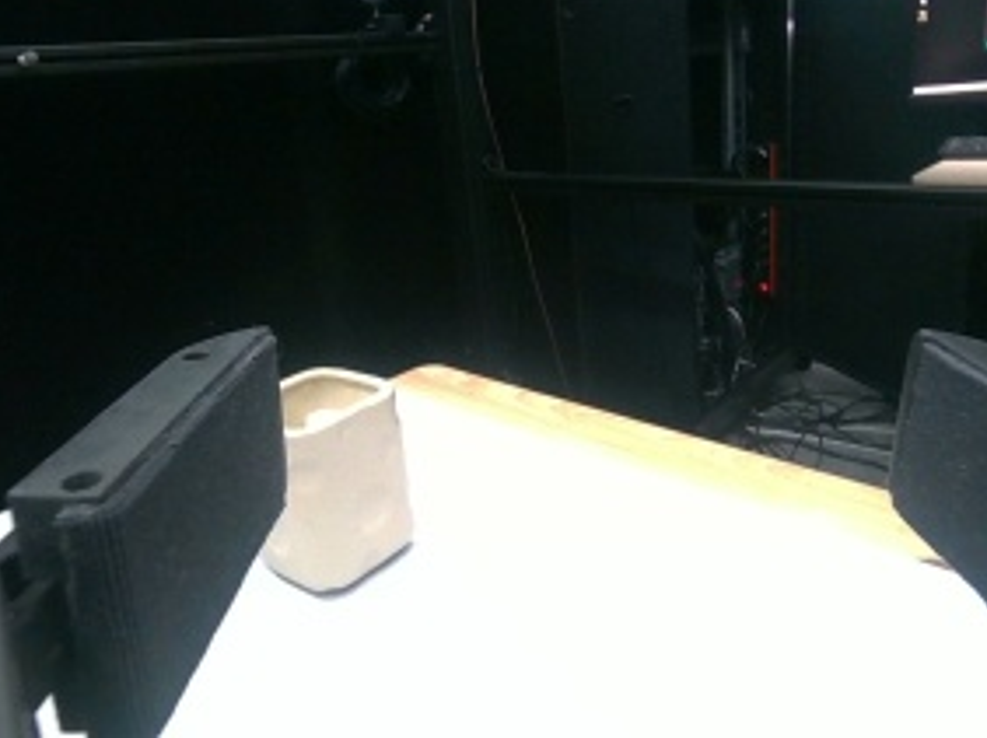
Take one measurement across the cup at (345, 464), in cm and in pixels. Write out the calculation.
Actual span ≈ 13.1 cm
Edges: (332, 591), (356, 372)
Span in pixels = sqrt((356 - 332)^2 + (591 - 372)^2) = 220 px
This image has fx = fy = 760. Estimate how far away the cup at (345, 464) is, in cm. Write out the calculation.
Distance from the camera = focal length * actual span / span in pixels = 760 * 13.1 / 220 = 45.3 cm
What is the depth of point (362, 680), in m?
0.38
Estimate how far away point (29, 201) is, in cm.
112.8
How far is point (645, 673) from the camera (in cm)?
36.3
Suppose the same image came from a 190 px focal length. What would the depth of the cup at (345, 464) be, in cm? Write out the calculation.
Distance from the camera = focal length * actual span / span in pixels = 190 * 13.1 / 220 = 11.3 cm
